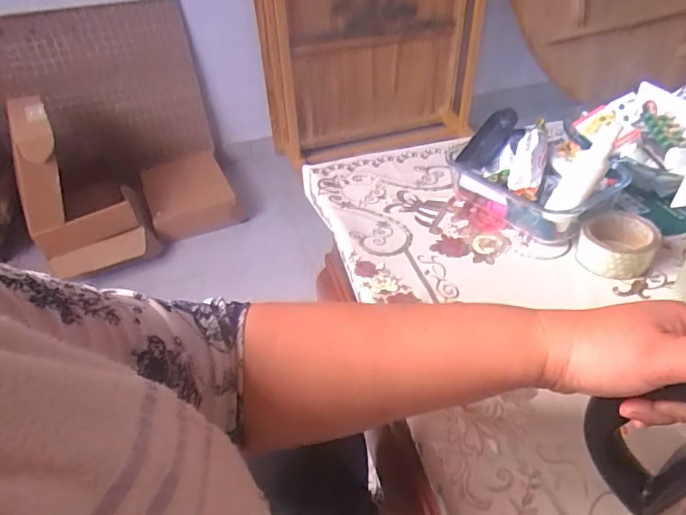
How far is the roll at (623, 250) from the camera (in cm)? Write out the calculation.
Endpoints: (576, 245), (660, 245)
Actual size ≈ 10.2 cm
Size in the image = 660 - 576 = 84 px
Focal length ≈ 510 px
Distance from the camera = focal length * actual size / size in the image = 510 * 10.2 / 84 = 61.9 cm
